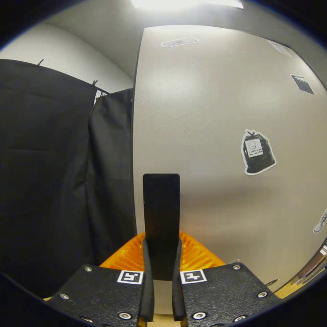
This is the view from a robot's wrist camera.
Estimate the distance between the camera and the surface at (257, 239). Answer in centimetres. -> 12.9
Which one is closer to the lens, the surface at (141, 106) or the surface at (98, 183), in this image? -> surface at (141, 106)
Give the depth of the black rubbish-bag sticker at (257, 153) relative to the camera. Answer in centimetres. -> 13.7
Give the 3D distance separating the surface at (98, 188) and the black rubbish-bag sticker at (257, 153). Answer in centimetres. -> 90.3
